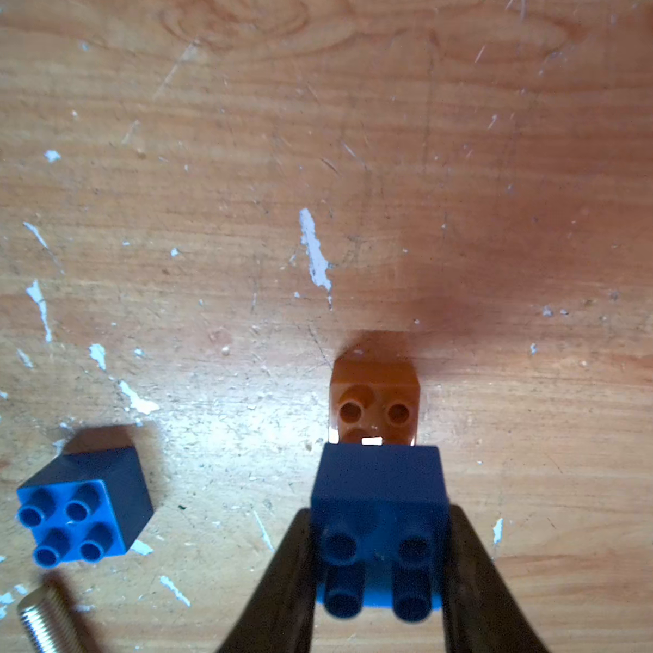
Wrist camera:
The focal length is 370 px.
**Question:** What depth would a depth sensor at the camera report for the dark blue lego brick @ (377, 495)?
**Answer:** 3 inches

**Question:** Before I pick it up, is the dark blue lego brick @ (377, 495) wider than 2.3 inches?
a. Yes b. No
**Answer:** b

